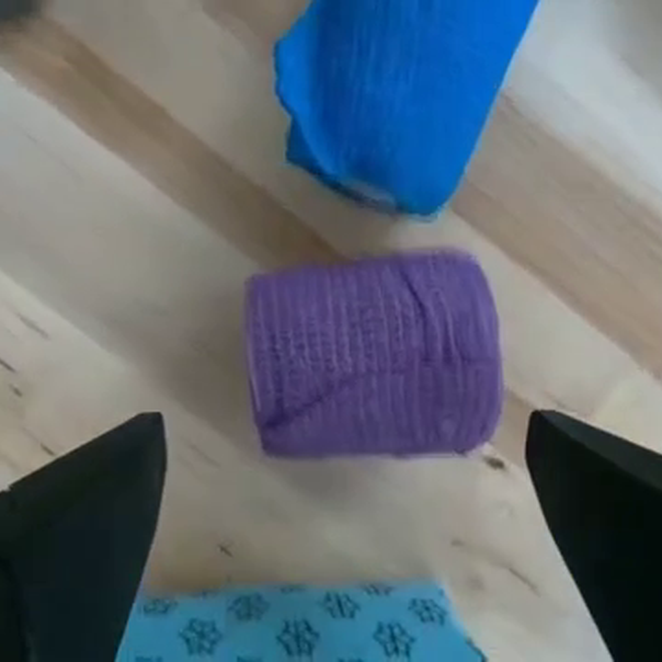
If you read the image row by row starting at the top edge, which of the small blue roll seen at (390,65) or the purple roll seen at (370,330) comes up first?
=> the small blue roll
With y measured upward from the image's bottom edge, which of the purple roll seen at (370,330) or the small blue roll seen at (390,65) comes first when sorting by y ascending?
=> the purple roll
